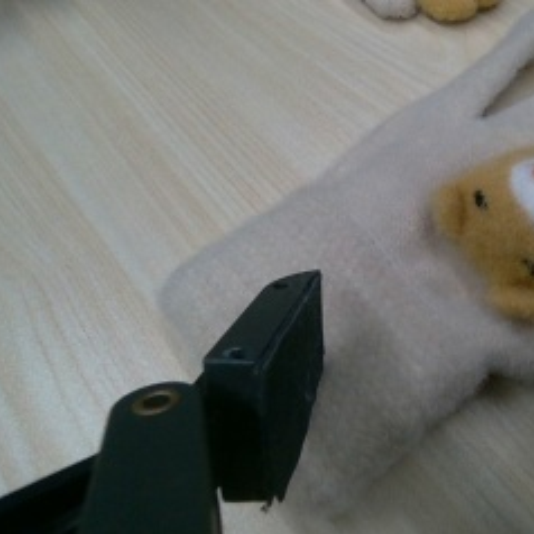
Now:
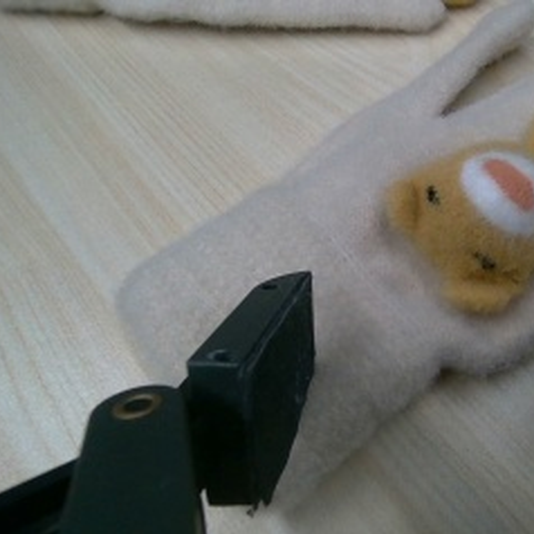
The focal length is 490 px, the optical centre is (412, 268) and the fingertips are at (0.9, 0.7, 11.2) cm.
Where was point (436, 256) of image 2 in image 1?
[482, 261]
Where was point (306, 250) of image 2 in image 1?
[350, 252]
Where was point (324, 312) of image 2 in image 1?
[370, 316]
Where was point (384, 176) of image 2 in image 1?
[428, 178]
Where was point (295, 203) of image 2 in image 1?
[337, 204]
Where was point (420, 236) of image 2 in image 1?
[466, 241]
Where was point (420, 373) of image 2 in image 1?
[469, 379]
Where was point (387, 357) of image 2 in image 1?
[436, 362]
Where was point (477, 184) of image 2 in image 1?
[527, 190]
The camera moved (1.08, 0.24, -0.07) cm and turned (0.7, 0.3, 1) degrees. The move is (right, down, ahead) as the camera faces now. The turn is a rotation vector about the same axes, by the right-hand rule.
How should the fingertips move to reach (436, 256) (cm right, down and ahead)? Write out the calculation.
In image 1: (482, 261)
Lens distortion: small
Corrected for the turn = (482, 261) rotated by (-0.7, -0.3, -1) degrees = (479, 266)
Disparity in x = 479 - 436 = 43 px
Pixels from centre = 479 - 412 = 67 px
Depth = (focal length × move right - pixels from centre × move ahead) / disparity = (490 × 1.08 - 67 × (-0.07)) / 43 = (529.2 - (-4.69)) / 43 = 533.89 / 43 = 12.4 cm
Right of the camera = (x - centre x) × depth / focal length = (436 - 412) × 12.4 / 490 = 0.6 cm
Down from the camera = (y - centre y) × depth / focal length = (256 - 268) × 12.4 / 490 = -0.3 cm
Offset = (right, down, depth) - fingertips = (0.6, -0.3, 12.4) - (0.9, 0.7, 11.2) = (-0.3, -1.0, 1.2) cm
Would the fingertips close on that exact spot? maybe
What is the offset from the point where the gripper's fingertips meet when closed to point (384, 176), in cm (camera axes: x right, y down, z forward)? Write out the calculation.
In image 1: (428, 178)
Lens distortion: small
Corrected for the turn = (428, 178) rotated by (-0.7, -0.3, -1) degrees = (424, 184)
Disparity in x = 424 - 384 = 40 px
Pixels from centre = 424 - 412 = 12 px
Depth = (focal length × move right - pixels from centre × move ahead) / disparity = (490 × 1.08 - 12 × (-0.07)) / 40 = (529.2 - (-0.84)) / 40 = 530.04 / 40 = 13.3 cm
Right of the camera = (x - centre x) × depth / focal length = (384 - 412) × 13.3 / 490 = -0.8 cm
Down from the camera = (y - centre y) × depth / focal length = (176 - 268) × 13.3 / 490 = -2.5 cm
Offset = (right, down, depth) - fingertips = (-0.8, -2.5, 13.3) - (0.9, 0.7, 11.2) = (-1.7, -3.2, 2.1) cm
Would the fingertips close on that exact spot? no
